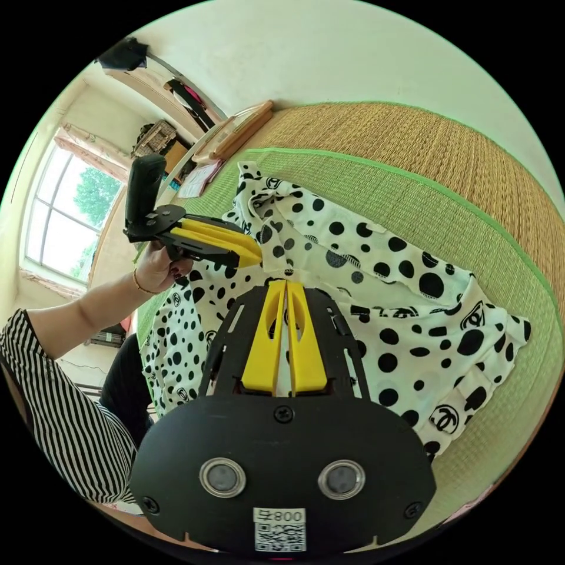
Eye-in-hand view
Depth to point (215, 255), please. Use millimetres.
about 156 millimetres
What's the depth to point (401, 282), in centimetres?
about 18.0 centimetres
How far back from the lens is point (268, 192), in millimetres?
about 312 millimetres
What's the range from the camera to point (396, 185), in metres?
about 0.209 metres
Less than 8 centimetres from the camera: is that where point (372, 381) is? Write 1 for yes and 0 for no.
0
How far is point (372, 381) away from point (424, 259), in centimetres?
about 16.7 centimetres
